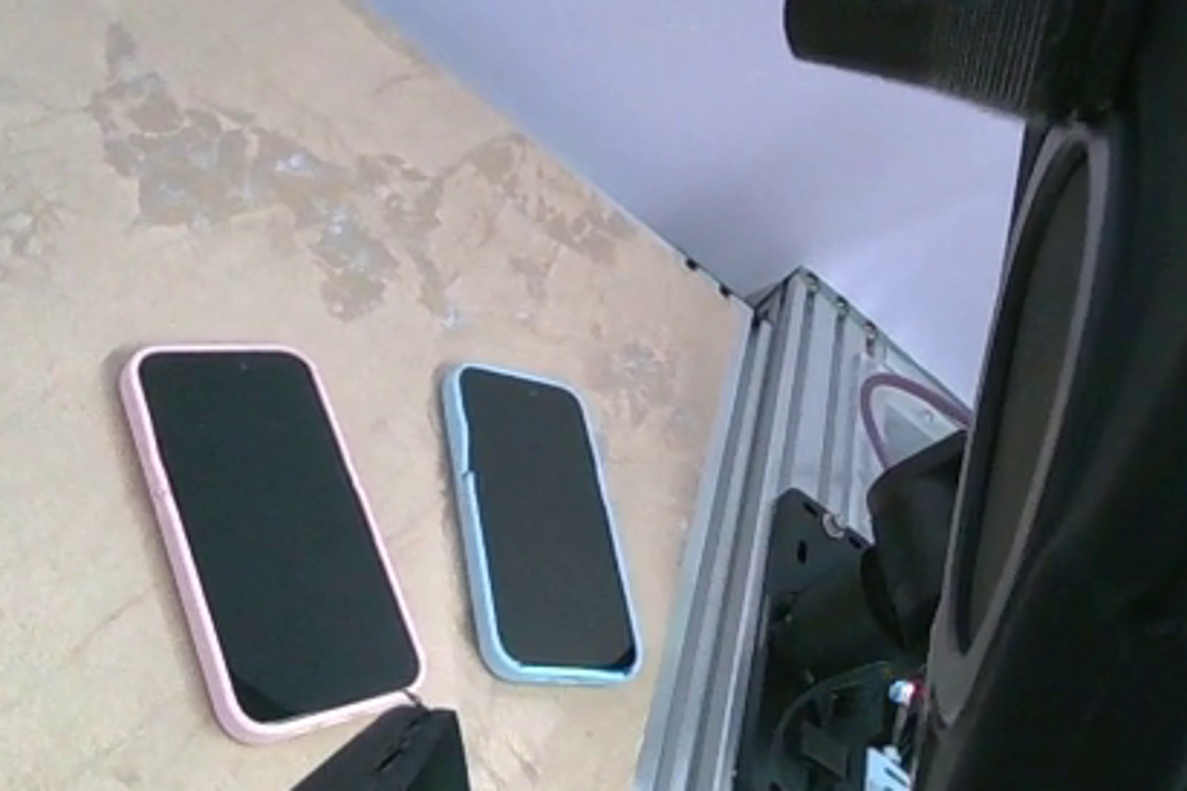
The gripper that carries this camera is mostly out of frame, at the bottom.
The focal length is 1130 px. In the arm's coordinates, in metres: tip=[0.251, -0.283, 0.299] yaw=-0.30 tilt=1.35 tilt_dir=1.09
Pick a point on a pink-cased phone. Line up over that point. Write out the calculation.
Pink-cased phone: at (232, 723)
Spot straight below the gripper: below the picture
Offset right in the picture ≈ 0.024 m
Offset up in the picture ≈ 0.141 m
Picture right, in the arm's axes = (cos(yaw), sin(yaw)) = (cos(-0.30), sin(-0.30)) = (0.955, -0.296)
Picture up, in the arm's axes = (-sin(yaw), cos(yaw)) = (0.296, 0.955)
Move = offset right × picture right + offset up × picture up = 0.024 × (0.955, -0.296) + 0.141 × (0.296, 0.955) = (0.065, 0.128) m
Goal = tip + move = (0.251, -0.283) + (0.065, 0.128) = (0.316, -0.155) m
Distance to move = √(0.065² + 0.128²) = 0.144 m
Lined up already (within 0.02 m)? 0.144 ≥ 0.02, so no
